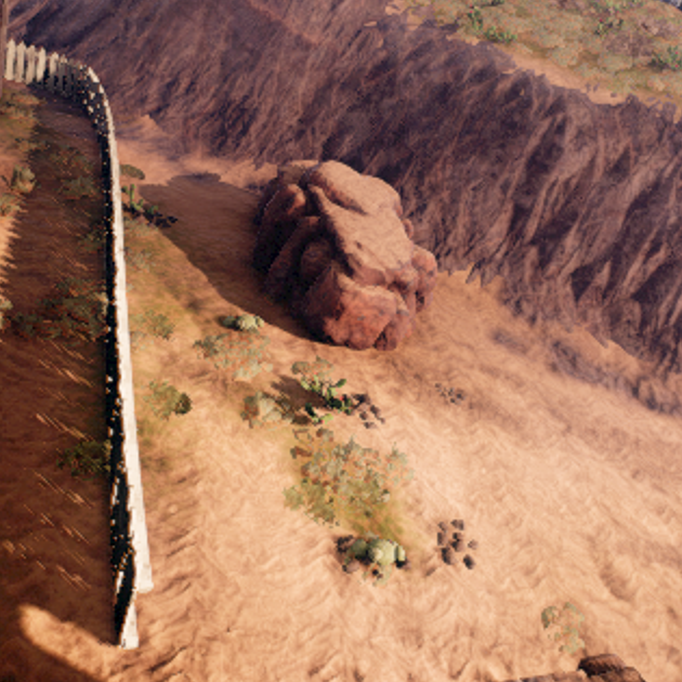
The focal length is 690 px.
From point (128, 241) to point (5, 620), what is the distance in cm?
760

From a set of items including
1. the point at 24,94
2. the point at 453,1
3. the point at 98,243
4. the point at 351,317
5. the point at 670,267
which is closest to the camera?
the point at 351,317

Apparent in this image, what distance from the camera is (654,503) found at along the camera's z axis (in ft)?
34.4

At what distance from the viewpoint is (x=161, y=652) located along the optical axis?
642 cm

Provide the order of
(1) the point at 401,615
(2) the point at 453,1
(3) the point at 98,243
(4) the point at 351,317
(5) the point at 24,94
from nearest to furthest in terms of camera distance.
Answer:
(1) the point at 401,615 → (4) the point at 351,317 → (3) the point at 98,243 → (5) the point at 24,94 → (2) the point at 453,1

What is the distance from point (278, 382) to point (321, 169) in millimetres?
4689

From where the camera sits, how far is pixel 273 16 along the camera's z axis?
18359 millimetres

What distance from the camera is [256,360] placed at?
10.3 meters

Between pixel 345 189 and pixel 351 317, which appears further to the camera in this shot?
pixel 345 189

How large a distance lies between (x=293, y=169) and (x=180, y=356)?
582 centimetres

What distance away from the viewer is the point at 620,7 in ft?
71.2

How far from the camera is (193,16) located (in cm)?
1905

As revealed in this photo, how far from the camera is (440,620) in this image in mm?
7472

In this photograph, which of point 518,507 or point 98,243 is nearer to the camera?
point 518,507

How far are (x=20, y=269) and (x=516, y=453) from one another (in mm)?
8031

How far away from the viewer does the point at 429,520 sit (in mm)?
8722

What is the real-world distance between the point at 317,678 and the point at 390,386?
5226 mm

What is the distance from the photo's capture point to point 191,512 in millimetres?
7803

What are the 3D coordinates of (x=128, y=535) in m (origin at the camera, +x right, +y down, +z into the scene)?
(-1.84, 1.69, 6.34)

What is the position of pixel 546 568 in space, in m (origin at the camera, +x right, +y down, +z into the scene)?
(2.57, 2.79, 8.57)

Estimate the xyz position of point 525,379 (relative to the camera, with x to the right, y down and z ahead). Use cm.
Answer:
(342, 70, 1258)

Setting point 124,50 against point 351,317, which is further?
point 124,50

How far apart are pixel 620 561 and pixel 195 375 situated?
6.23 metres
